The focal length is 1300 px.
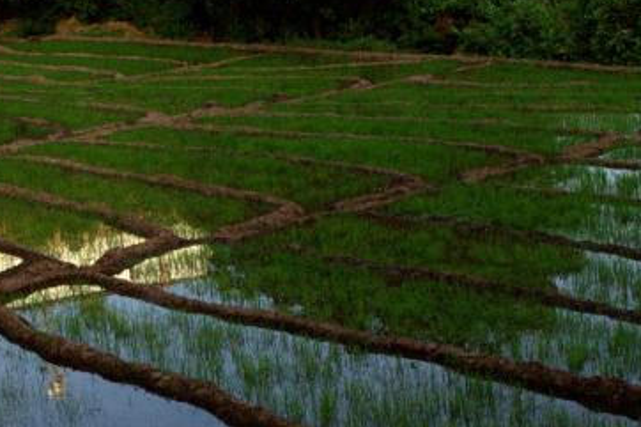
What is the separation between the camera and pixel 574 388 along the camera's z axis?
6.69 meters

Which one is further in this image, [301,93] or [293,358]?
[301,93]

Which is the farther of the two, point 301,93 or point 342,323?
point 301,93

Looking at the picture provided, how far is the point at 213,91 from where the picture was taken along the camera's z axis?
18.2 m

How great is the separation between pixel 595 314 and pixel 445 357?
4.17 feet

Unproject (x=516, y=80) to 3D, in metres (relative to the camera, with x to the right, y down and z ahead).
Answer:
(2.62, -1.77, 17.74)

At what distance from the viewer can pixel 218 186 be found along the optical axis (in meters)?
12.0

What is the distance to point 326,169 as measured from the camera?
12579 millimetres

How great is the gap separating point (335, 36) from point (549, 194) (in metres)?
12.8

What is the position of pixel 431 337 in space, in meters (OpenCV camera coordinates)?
(0.65, 0.73, 7.62)

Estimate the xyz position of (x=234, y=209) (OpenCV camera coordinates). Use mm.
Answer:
(-747, -29, 11258)

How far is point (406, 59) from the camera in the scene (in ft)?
67.9

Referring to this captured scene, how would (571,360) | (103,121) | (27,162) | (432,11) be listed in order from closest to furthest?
(571,360)
(27,162)
(103,121)
(432,11)

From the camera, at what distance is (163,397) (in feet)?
23.4

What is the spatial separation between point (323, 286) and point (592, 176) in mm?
3869

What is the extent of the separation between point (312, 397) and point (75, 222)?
4.92m

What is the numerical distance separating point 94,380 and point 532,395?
2541 millimetres

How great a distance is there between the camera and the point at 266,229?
1052 cm

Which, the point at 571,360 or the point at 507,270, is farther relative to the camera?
the point at 507,270

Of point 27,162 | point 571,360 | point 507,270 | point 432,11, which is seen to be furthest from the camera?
point 432,11

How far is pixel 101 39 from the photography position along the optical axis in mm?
26023

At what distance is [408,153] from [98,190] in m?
3.06

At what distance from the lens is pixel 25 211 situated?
11.7 m
